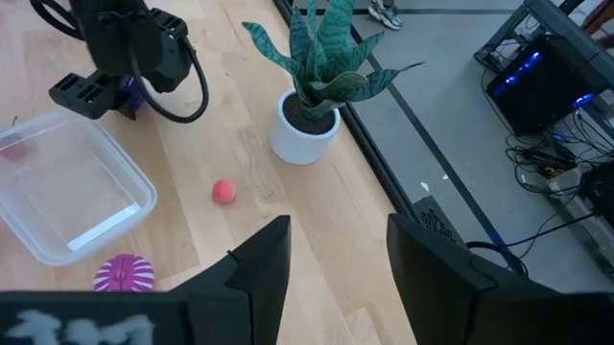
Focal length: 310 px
### What is the position of the green potted plant expressed in the camera frame? Axes: x right, y down, z forward. Answer in mm.
(17, -137, 380)

### If the gripper's fingertips are the origin and the axes are the camera's (x right, y down, z forward), what are the pink-and-white striped ball's coordinates in mm?
(-197, 84, 204)

